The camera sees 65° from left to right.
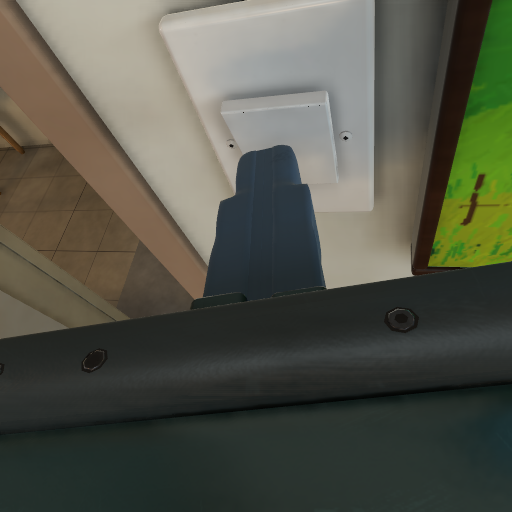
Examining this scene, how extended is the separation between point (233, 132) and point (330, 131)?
1.65 inches

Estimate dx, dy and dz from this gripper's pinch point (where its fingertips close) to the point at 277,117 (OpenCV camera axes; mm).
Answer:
(3, -25, 14)

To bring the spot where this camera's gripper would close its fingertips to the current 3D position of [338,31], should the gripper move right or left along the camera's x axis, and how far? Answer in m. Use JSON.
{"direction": "right", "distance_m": 0.023}

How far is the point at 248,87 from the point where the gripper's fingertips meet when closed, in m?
0.042

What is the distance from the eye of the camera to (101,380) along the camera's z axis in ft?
0.211

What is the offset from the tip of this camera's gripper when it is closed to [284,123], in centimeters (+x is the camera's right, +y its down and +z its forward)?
(0.6, -2.4, 1.7)

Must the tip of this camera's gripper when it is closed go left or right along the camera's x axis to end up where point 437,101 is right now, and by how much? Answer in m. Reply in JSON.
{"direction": "right", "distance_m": 0.063}

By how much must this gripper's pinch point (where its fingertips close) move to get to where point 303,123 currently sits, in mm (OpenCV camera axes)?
(14, -23, 16)

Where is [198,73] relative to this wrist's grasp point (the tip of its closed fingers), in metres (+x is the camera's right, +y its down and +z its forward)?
(-0.029, -0.043, 0.013)

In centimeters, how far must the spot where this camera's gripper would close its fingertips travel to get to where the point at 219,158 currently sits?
6.4

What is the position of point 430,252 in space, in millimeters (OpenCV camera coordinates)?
(99, -2, 226)

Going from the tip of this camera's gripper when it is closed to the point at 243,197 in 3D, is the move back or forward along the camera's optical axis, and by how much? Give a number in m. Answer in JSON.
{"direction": "back", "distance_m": 0.030}

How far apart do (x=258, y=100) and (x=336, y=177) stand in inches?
2.28

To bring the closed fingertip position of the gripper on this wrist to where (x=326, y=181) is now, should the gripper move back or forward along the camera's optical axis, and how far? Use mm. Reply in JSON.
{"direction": "forward", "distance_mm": 52}

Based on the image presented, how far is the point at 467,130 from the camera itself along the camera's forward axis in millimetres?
153

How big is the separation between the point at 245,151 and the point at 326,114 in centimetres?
4.6

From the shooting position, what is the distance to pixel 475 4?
11.1cm

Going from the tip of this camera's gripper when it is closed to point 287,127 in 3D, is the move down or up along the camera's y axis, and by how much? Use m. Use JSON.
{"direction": "up", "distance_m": 0.023}

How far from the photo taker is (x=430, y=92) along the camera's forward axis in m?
0.164

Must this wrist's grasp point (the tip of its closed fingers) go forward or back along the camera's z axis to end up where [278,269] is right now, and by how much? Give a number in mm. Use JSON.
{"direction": "back", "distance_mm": 58}
